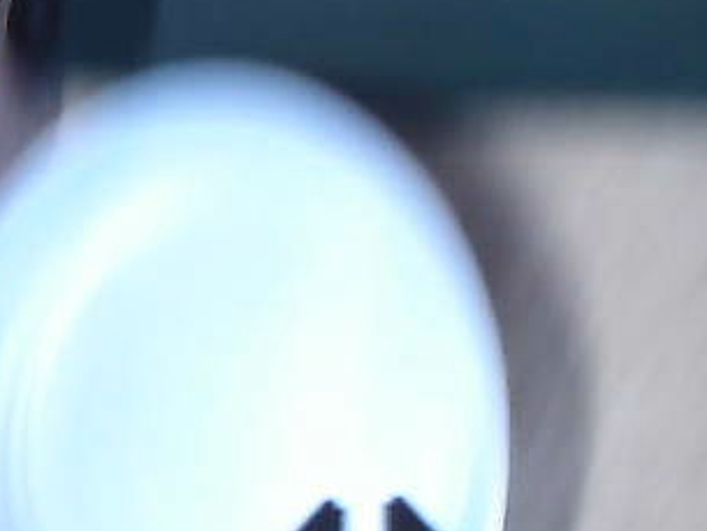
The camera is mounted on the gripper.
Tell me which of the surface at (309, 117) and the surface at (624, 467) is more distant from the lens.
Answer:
surface at (309, 117)
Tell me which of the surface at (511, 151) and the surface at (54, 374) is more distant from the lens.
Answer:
surface at (54, 374)
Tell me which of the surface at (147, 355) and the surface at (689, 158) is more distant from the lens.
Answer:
surface at (147, 355)
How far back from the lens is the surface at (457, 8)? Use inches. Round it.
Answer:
11
